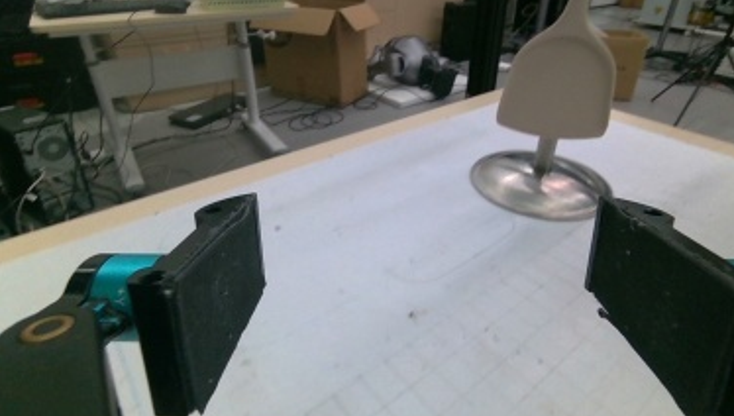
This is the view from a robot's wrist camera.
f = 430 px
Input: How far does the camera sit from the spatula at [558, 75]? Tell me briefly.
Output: I'd say 0.38 m.
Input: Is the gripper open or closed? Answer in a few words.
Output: It is open.
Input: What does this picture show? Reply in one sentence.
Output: A robot gripper's two black fingers reach over a white tabletop where a beige spatula hangs above a round metal base, with a cluttered room of boxes, cables and equipment behind.
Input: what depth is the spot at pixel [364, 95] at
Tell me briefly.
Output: Depth: 2.48 m.
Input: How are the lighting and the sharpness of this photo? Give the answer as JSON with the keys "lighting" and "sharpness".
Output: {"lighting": "bright enough to see clearly, indoors", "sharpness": "somewhat soft and grainy"}
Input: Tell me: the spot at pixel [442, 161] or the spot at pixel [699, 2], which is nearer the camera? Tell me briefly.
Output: The spot at pixel [442, 161] is the nearer one.
